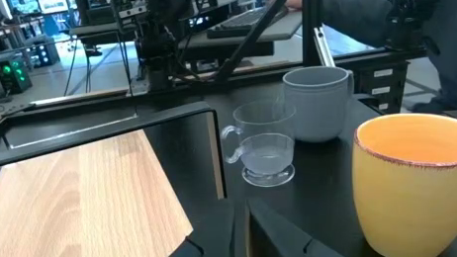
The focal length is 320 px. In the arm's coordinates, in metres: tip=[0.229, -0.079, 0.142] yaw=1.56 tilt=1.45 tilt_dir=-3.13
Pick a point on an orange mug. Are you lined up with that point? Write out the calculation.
Orange mug: pixel (421, 192)
Where the gripper would land if it went straight down: below the image
Offset right in the image ≈ 0.128 m
Offset up in the image ≈ 0.096 m
Image right, in the arm's axes = (cos(yaw), sin(yaw)) = (cos(1.56), sin(1.56)) = (0.011, 1.000)
Image up, in the arm's axes = (-sin(yaw), cos(yaw)) = (-1.000, 0.011)
Move = offset right × image right + offset up × image up = 0.128 × (0.011, 1.000) + 0.096 × (-1.000, 0.011) = (-0.095, 0.129) m
Goal = tip + move = (0.229, -0.079) + (-0.095, 0.129) = (0.134, 0.050) m
Distance to move = √((-0.095)² + 0.129²) = 0.160 m
Lined up (within 0.02 m)? 0.160 ≥ 0.02, so no
